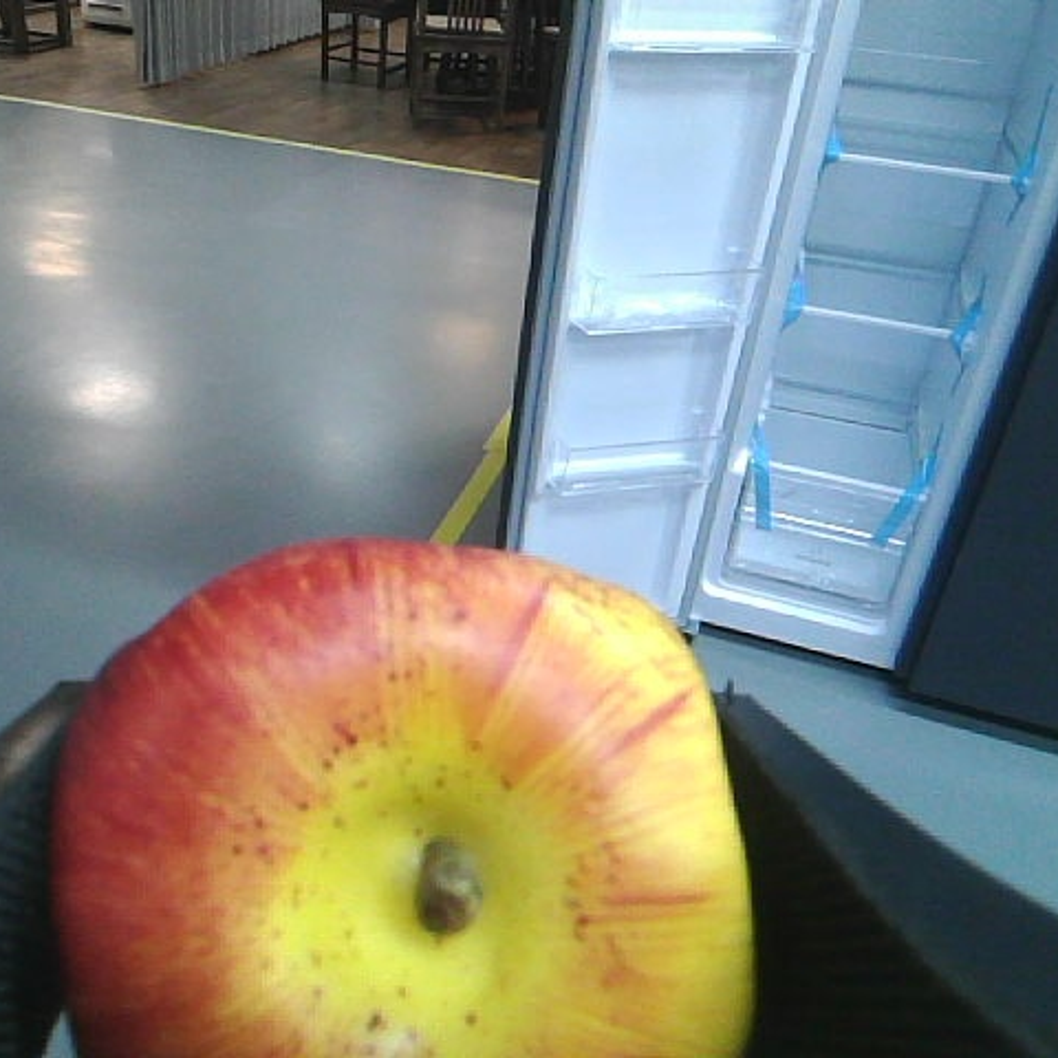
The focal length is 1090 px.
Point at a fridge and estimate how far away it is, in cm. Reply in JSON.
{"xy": [805, 199], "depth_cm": 160.8}
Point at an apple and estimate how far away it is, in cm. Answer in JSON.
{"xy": [395, 803], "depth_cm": 9.4}
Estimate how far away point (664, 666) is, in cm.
10.1
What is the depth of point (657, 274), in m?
1.577
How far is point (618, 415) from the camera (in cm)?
168.0
